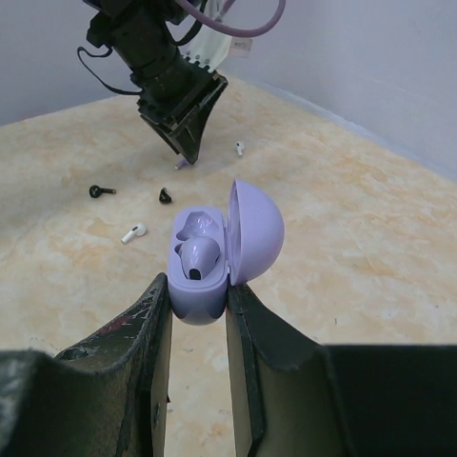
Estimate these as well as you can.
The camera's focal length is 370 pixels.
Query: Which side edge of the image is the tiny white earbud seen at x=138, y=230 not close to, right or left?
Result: right
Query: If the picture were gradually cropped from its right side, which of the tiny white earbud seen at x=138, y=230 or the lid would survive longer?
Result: the tiny white earbud
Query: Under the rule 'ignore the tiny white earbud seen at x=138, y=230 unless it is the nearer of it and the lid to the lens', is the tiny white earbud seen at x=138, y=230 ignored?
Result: yes
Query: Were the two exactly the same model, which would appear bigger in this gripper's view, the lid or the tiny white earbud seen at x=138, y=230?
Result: the lid
